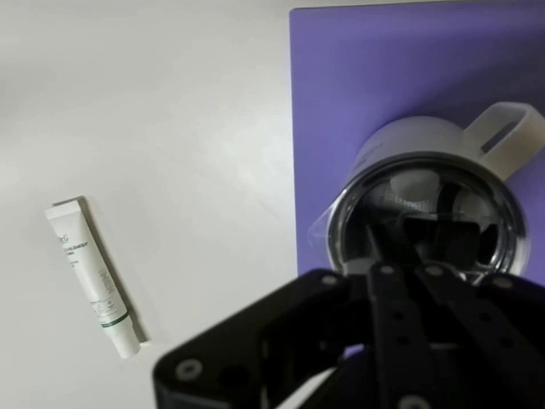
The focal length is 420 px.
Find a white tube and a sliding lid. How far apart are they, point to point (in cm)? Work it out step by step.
White tube: pixel (92, 273), depth: about 34.2 cm
Sliding lid: pixel (418, 187), depth: about 18.1 cm
Offset across the image: about 23.5 cm
Depth offset = 34.2 - 18.1 = 16.1 cm
Distance = sqrt(offset across the image^2 + depth offset^2) = sqrt(23.5^2 + 16.1^2) = 28.5 cm
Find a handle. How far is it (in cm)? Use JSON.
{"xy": [520, 137], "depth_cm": 17.3}
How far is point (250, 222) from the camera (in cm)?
31.1
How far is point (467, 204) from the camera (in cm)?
18.5
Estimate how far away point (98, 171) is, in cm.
32.1
